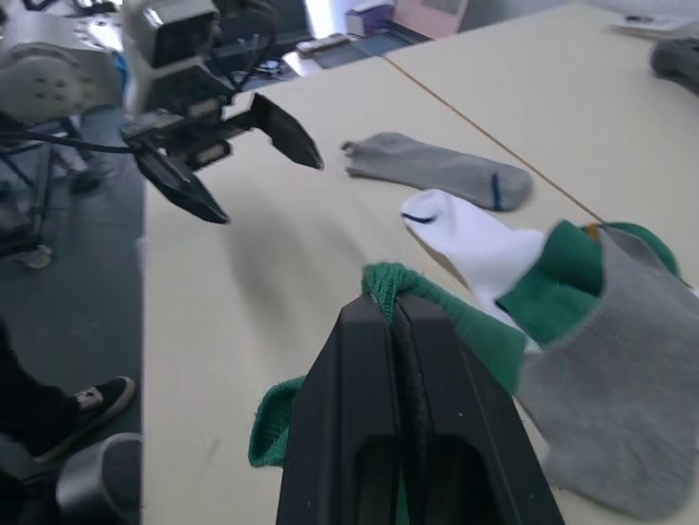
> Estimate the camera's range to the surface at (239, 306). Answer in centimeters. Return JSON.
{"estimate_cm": 34}
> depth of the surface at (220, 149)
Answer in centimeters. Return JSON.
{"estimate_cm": 31}
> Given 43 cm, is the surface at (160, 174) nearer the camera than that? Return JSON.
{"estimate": true}
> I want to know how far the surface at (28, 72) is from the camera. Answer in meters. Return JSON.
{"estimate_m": 0.29}
